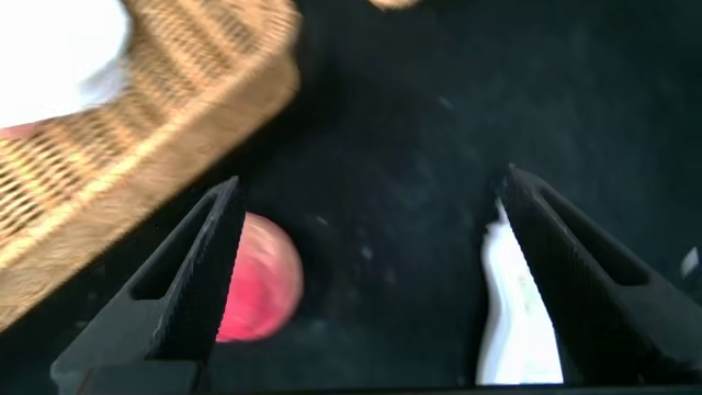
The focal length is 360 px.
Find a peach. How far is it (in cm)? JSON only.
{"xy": [255, 293], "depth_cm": 16.0}
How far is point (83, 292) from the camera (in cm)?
21.2
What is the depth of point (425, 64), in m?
0.249
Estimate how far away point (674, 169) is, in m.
0.255
